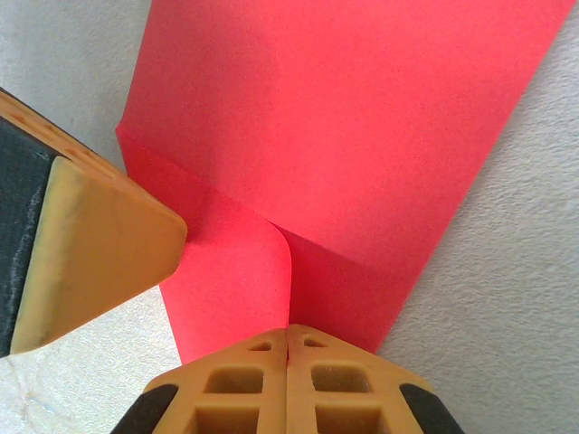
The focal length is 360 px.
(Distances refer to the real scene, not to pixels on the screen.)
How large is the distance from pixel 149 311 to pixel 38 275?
0.061 metres

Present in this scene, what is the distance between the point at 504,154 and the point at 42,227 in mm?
86

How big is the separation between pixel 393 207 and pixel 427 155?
13 millimetres

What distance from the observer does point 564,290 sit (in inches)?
2.67

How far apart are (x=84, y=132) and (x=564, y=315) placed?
5.68 inches

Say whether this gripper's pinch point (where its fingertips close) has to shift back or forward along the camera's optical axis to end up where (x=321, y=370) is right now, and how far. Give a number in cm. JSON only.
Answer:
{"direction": "back", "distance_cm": 2.2}

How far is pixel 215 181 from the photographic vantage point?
0.100 m

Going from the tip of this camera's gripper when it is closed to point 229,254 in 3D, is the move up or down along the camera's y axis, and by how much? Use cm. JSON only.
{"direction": "up", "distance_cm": 2.3}

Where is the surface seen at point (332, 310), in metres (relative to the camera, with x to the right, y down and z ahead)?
(0.011, 0.024, 0.088)

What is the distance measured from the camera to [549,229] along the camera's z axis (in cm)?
6.8

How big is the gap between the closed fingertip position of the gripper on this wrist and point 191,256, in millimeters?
38

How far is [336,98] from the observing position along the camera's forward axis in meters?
0.082

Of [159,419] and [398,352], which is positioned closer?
[159,419]

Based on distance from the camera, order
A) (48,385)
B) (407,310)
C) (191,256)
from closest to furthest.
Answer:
(407,310)
(191,256)
(48,385)

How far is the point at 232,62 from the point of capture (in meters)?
0.094

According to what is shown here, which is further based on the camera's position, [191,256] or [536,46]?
[191,256]

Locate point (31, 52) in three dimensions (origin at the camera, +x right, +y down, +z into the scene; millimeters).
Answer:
(-95, -60, 131)

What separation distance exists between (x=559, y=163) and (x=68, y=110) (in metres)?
0.145

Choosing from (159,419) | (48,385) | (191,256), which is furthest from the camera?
(48,385)

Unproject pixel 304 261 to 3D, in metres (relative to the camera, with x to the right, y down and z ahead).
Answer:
(0.004, 0.012, 0.090)

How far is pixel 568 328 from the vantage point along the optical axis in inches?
2.69

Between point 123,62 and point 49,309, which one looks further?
point 123,62

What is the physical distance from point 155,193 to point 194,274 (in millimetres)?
28

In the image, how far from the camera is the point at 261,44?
0.089 meters

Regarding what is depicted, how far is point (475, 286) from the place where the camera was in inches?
2.94

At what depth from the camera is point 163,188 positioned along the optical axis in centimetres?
10.8

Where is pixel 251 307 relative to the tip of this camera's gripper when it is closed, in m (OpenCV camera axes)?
(-0.011, -0.008, 0.005)
